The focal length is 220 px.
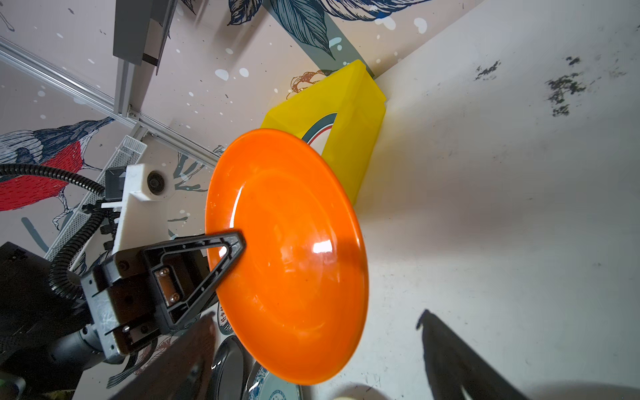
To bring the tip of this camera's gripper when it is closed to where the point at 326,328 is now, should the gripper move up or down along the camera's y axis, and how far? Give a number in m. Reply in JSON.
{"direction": "down", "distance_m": 0.022}

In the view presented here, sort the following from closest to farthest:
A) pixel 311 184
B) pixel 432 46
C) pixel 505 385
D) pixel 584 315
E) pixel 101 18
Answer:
pixel 505 385, pixel 311 184, pixel 584 315, pixel 432 46, pixel 101 18

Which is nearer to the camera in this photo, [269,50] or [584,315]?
[584,315]

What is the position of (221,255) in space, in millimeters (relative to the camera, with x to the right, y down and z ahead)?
(-82, 46, 189)

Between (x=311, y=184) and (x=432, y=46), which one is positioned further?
(x=432, y=46)

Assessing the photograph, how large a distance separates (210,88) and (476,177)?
638 millimetres

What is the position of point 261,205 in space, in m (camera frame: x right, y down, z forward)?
(-0.042, 0.006, 0.166)

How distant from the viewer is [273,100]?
0.603 m

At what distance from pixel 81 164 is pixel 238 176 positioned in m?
0.754

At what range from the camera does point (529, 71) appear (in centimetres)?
25.4

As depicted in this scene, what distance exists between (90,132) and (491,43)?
95.9 centimetres

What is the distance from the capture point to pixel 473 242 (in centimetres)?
23.0

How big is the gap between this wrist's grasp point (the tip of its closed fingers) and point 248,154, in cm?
10.9

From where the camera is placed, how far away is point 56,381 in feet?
0.633

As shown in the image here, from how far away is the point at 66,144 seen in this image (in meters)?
0.609

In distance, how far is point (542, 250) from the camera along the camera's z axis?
0.624 feet

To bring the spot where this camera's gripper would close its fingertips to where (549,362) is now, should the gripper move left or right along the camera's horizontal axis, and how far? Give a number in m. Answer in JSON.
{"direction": "right", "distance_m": 0.170}

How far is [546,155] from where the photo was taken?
21.3 cm

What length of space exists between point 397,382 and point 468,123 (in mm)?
291

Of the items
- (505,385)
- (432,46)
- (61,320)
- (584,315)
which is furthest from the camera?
(432,46)

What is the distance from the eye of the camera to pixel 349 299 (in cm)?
11.4

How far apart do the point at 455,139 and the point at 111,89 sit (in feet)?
2.885

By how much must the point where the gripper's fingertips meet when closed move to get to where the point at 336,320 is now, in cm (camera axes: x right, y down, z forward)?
(1.1, 1.4, 3.0)

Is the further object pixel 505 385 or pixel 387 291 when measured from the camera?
pixel 387 291

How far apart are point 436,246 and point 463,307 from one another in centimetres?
6.2

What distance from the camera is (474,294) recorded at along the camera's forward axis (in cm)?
21.2

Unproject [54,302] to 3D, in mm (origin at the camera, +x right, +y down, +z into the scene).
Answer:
(-215, 80, 181)
